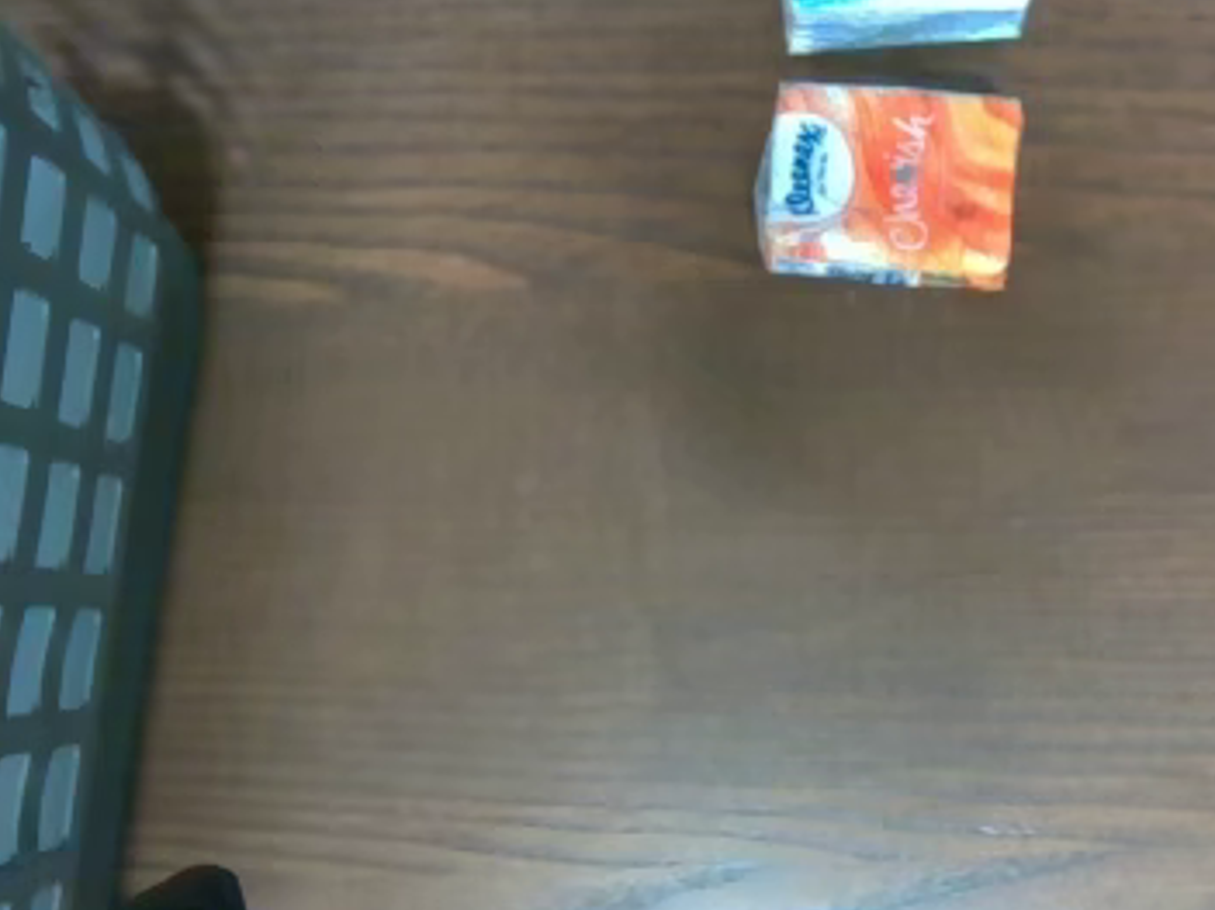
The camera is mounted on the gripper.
Is the breadth of the orange pack @ (891, 157) smaller than 34 mm? Answer yes or no. -> No
Tell me the distance from the viewpoint to the orange pack @ (891, 157). (Unit: millimeters) -> Looks like 328 mm.
